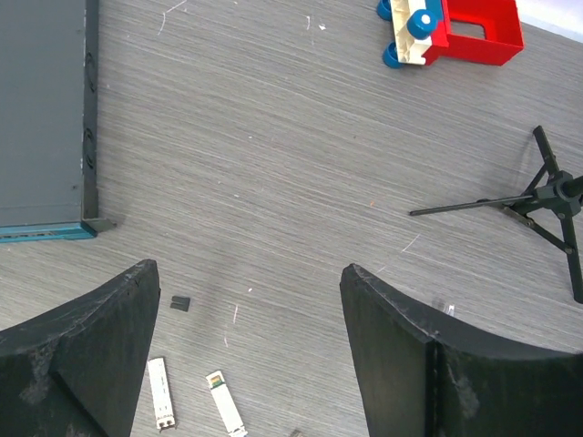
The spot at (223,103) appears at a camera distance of 402 mm.
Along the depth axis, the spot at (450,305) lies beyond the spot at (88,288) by 56 mm.
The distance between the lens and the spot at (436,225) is 410 mm.
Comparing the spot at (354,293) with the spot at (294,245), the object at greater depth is the spot at (294,245).
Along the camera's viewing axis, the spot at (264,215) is 380 mm out.
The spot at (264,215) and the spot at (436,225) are 175 mm apart.
